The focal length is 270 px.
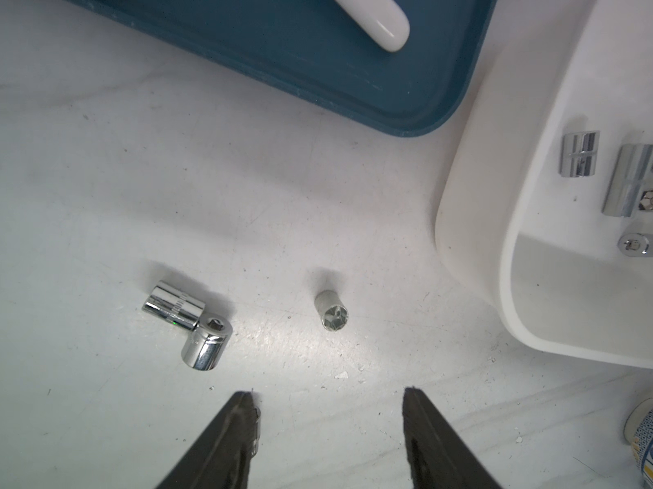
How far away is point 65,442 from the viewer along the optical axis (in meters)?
0.14

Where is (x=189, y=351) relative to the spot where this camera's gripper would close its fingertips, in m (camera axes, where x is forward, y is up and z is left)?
(0.040, 0.000, 0.066)

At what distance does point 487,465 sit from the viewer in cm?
26.6

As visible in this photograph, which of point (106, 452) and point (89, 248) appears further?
point (106, 452)

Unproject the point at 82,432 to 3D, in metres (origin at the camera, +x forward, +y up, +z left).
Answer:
(0.146, -0.097, 0.135)

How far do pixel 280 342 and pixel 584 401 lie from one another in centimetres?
32.2

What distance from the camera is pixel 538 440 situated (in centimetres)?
27.8

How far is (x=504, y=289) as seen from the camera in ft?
0.39

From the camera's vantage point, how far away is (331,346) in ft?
0.59

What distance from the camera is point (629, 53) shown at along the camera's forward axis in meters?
0.16

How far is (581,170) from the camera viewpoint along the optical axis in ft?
0.60

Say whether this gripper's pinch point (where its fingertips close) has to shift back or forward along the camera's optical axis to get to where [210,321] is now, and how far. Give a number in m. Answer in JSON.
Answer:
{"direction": "forward", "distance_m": 0.048}

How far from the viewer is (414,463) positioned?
0.275 feet

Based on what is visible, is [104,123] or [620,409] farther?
[620,409]

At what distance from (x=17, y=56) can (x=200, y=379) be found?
0.522 feet

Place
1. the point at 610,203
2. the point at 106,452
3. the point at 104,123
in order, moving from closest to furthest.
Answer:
the point at 104,123 < the point at 106,452 < the point at 610,203

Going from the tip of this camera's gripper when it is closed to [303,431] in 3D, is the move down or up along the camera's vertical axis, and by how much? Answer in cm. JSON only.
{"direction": "down", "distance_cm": 7.1}

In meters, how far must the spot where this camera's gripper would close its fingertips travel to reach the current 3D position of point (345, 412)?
0.12

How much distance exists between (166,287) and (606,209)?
0.30m

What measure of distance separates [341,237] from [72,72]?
13.8 centimetres

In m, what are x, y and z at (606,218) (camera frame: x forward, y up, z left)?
(0.216, 0.019, -0.212)

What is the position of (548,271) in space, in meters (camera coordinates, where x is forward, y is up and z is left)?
(0.214, -0.019, -0.167)

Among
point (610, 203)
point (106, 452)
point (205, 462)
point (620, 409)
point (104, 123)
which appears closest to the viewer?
point (205, 462)

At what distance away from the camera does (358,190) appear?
0.16 metres

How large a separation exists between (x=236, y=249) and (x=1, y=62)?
111mm

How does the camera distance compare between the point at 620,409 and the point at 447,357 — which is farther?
the point at 620,409

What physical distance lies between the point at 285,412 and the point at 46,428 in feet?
0.42
